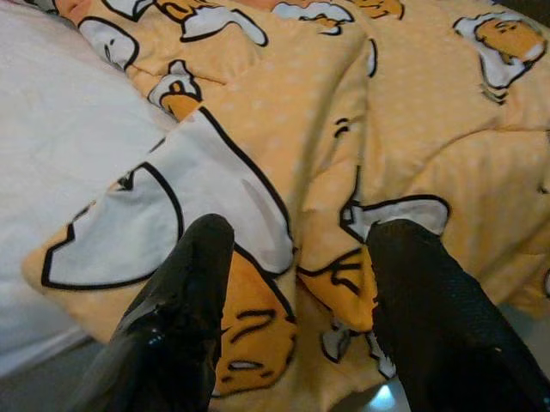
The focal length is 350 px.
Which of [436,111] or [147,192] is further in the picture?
[436,111]

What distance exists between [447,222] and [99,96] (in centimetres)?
43.2

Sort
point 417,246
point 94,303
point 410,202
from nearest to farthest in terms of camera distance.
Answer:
point 417,246 → point 94,303 → point 410,202

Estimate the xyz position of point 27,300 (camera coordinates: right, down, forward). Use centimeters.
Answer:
(-20.1, 8.1, 28.2)

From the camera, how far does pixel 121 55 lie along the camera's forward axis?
434mm

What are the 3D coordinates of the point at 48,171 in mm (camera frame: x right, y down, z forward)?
(-221, -29, 337)

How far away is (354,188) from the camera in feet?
1.05

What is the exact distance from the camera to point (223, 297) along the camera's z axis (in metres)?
0.08

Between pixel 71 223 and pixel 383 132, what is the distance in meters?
0.33

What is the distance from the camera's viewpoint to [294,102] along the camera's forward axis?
321mm

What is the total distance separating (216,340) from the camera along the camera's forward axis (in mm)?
75

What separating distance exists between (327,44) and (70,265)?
0.33m

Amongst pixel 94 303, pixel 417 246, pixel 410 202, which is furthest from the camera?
pixel 410 202

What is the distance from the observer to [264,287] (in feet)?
0.93

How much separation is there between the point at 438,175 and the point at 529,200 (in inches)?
6.03

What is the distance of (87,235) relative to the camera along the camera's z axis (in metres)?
0.28

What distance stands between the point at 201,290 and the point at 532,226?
534 mm

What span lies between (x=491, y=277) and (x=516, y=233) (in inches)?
4.56

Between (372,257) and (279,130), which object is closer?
(372,257)

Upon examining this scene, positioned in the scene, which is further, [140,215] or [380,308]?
[140,215]

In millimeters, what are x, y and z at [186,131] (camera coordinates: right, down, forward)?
(-80, -63, 313)

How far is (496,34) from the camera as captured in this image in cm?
54.6

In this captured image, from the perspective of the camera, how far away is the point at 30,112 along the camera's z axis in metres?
0.39
